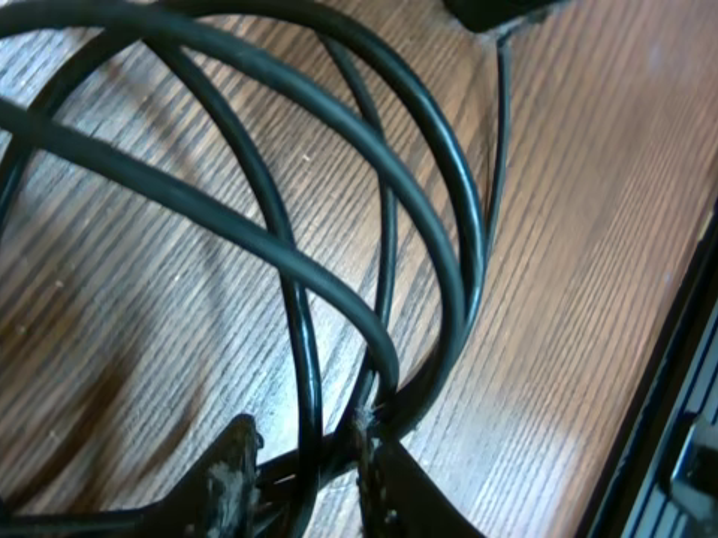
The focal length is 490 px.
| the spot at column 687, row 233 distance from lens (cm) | 30.0 |
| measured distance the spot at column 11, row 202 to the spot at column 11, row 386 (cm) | 4.5 |
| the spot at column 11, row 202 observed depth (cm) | 10.8 |
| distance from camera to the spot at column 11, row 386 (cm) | 11.1 |
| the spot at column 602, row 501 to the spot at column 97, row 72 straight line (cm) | 29.9 |
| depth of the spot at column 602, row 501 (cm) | 26.6 |
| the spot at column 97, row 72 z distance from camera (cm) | 11.6 |
